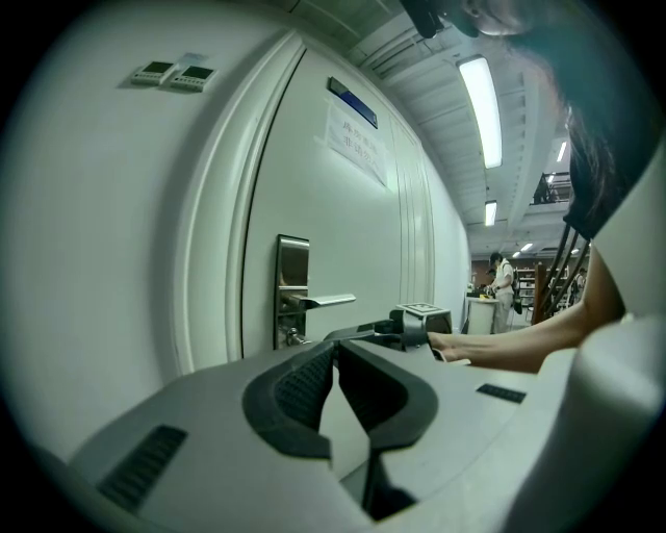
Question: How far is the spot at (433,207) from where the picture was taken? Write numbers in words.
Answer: one hundred three centimetres

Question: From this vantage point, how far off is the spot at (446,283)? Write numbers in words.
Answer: one hundred eighteen centimetres

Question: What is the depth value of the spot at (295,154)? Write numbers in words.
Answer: thirty-four centimetres

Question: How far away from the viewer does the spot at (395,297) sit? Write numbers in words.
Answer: sixty-one centimetres

